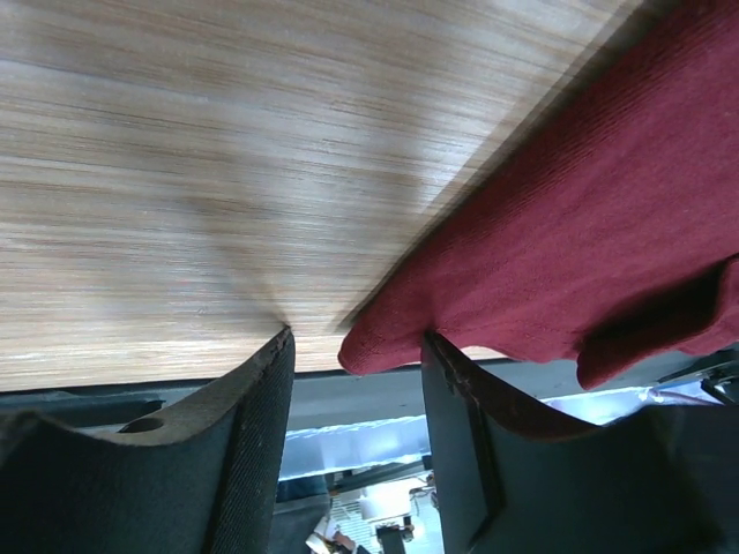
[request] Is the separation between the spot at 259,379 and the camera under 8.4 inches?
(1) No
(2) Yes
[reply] 2
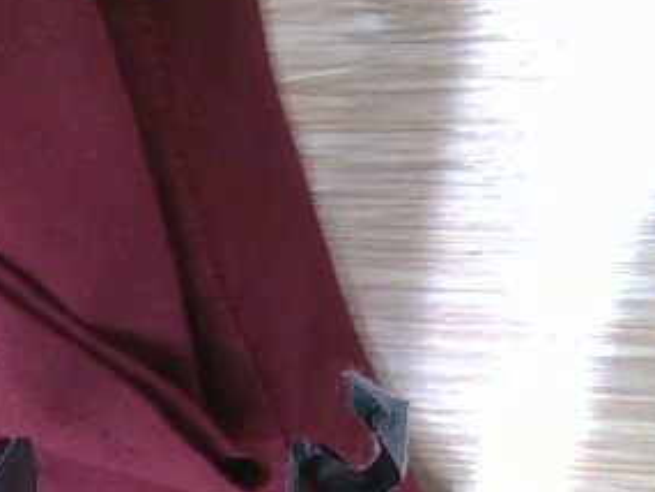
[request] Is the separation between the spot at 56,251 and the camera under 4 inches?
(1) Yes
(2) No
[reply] 2
